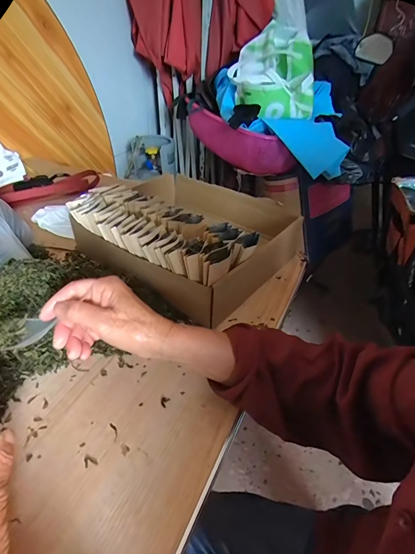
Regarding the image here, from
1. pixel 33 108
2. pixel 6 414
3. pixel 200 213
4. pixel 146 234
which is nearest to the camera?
pixel 6 414

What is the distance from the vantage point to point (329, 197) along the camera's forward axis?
130.3 centimetres

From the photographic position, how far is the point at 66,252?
0.63 m

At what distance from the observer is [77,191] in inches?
33.62

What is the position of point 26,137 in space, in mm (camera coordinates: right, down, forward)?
(-520, -401, 963)

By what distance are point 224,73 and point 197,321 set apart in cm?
108.2

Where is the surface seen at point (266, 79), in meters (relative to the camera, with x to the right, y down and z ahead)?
(0.198, -0.657, 1.117)

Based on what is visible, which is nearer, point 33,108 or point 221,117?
point 33,108

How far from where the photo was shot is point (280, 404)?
13.77 inches

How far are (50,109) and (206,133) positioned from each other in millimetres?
529

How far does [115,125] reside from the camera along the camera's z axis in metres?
1.88

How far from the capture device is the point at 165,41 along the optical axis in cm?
134.6

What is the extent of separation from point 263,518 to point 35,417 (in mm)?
403

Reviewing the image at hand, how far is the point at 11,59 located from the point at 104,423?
3.239 ft

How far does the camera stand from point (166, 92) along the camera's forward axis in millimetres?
1575

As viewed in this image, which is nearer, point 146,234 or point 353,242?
point 146,234

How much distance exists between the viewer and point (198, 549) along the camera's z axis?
541 mm

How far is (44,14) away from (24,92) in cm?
23.0

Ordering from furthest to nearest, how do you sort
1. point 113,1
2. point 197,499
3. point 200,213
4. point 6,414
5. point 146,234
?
point 113,1 > point 200,213 > point 146,234 > point 6,414 > point 197,499

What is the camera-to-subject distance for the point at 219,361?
0.35 metres

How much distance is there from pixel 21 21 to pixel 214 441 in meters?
1.13

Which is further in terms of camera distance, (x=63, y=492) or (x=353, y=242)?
(x=353, y=242)

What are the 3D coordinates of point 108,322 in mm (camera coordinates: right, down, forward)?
(-94, 43, 318)
